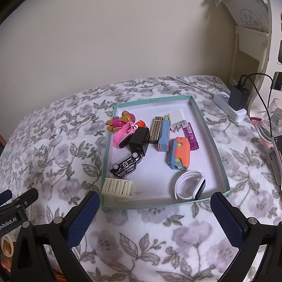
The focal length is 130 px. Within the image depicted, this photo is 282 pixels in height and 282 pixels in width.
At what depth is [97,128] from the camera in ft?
1.275

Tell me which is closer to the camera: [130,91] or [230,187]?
[230,187]

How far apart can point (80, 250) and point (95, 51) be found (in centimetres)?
68.0

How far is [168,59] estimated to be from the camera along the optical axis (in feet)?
1.618

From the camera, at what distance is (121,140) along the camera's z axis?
29.7cm

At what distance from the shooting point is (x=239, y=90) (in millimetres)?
254

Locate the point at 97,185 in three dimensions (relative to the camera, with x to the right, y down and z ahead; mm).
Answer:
(-95, 94, 268)

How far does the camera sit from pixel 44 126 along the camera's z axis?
1.601 feet

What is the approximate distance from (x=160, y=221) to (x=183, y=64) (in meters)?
0.585

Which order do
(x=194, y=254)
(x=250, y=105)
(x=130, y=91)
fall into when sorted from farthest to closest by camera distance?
(x=130, y=91), (x=250, y=105), (x=194, y=254)

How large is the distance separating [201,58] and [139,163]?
1.730 ft

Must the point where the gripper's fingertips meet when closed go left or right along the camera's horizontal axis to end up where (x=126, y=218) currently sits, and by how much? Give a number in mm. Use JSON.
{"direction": "left", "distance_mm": 42}

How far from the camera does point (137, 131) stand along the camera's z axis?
0.286 meters

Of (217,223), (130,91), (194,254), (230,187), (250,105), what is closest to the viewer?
(194,254)

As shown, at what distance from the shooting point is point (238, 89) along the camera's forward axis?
257 millimetres

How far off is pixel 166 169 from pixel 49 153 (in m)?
0.374

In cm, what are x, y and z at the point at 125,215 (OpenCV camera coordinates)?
(-3.2, 13.5, 21.7)

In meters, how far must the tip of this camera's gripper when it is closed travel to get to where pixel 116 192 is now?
0.098

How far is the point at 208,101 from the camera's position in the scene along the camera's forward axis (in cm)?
38.0

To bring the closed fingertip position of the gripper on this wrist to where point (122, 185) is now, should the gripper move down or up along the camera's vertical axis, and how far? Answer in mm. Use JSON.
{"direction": "down", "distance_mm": 23}

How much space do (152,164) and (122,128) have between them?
11.9 centimetres

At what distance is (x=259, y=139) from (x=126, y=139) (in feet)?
1.164

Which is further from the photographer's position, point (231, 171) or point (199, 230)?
point (231, 171)

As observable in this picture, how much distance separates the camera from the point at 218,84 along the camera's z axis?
0.447m

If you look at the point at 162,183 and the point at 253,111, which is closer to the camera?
the point at 162,183

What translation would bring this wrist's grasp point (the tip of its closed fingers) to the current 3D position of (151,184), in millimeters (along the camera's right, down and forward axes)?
(6, 35, 121)

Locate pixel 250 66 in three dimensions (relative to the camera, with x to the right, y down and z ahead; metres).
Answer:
(0.515, -0.387, 0.415)
